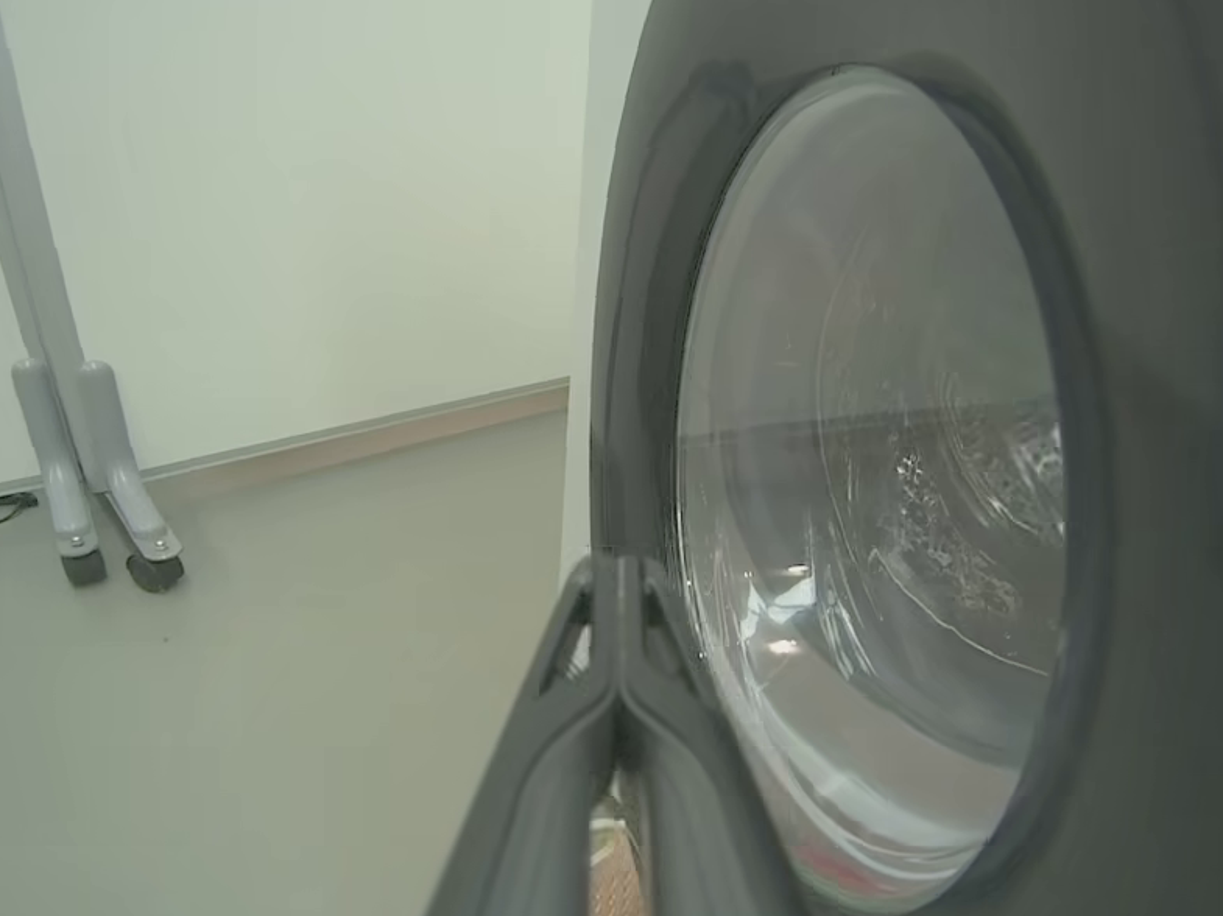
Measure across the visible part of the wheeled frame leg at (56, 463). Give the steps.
Physical size ≈ 28.1 cm
Endpoints: (29, 358), (88, 583)
Size in the image = sqrt((88 - 29)^2 + (583 - 358)^2) = 233 px
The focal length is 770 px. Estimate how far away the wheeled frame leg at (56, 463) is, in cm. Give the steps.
Distance = focal length * physical size / size in the image = 770 * 28.1 / 233 = 92.9 cm
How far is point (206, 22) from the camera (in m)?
0.836
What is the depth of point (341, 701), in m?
0.759
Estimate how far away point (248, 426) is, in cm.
105.3
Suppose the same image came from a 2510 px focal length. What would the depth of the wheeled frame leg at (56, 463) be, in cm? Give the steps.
Distance = focal length * physical size / size in the image = 2510 * 28.1 / 233 = 302.7 cm
